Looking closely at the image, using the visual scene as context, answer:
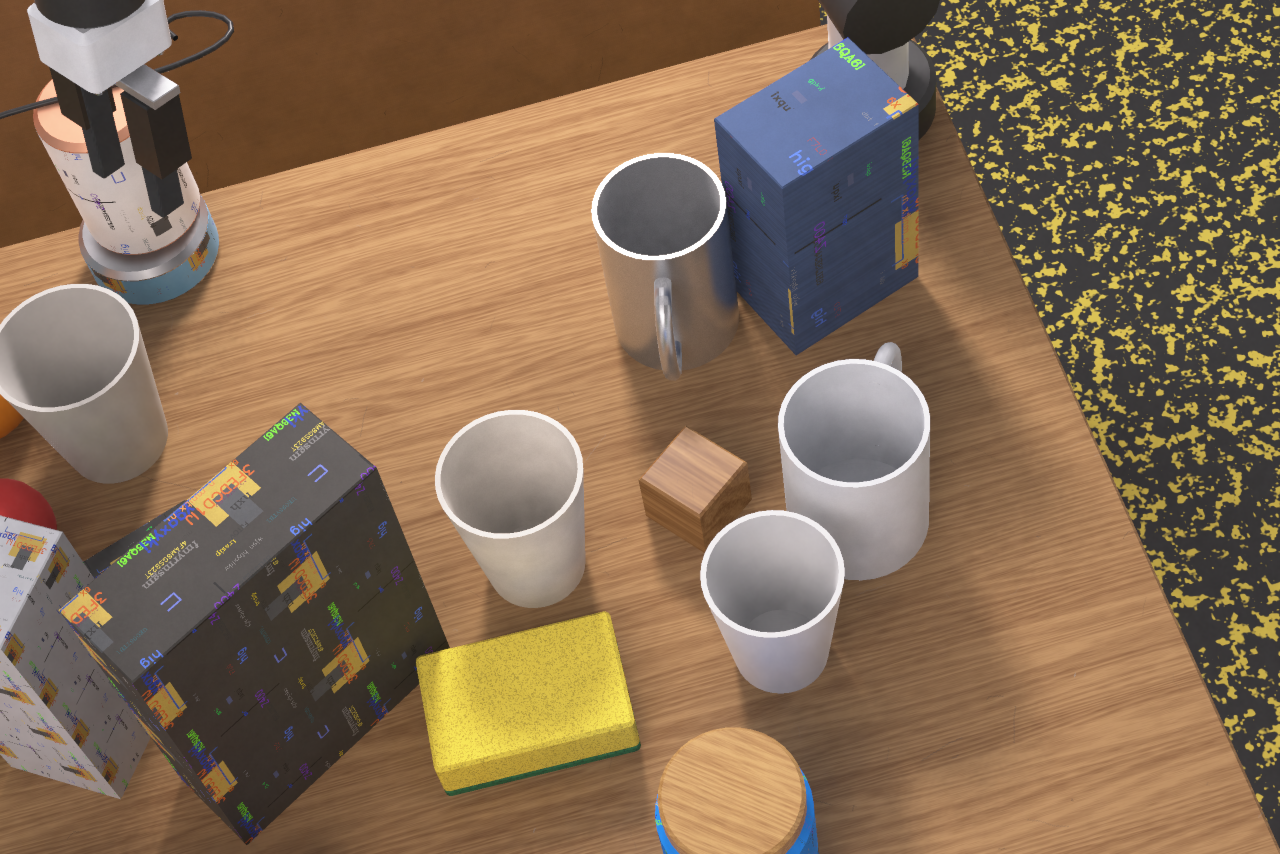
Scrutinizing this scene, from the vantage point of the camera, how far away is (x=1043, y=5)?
2441 mm

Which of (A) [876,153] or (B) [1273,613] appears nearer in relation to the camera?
(A) [876,153]

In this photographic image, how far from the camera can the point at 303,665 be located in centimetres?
112.5

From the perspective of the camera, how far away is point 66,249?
143.2cm

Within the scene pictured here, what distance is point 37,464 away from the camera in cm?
134.3

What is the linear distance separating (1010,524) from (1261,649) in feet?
2.775

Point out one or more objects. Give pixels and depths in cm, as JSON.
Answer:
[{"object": "cube", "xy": [695, 488], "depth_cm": 123.1}, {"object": "sponge", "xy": [526, 704], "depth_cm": 118.0}]

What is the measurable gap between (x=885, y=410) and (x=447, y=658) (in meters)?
0.282

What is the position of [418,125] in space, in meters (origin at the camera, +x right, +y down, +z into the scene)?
(-0.186, -0.253, 1.815)

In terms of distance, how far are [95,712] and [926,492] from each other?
1.538 feet

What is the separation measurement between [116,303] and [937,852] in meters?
0.569

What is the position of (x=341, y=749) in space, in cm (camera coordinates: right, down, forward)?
(-16.7, 18.0, 120.9)

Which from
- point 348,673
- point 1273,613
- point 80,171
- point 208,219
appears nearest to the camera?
point 348,673

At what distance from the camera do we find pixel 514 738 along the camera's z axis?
117.0 centimetres

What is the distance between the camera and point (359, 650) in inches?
45.65

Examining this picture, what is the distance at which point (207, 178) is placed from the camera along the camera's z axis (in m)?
1.803

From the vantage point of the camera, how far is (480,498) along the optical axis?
123.7 centimetres

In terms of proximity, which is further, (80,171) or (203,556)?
(80,171)
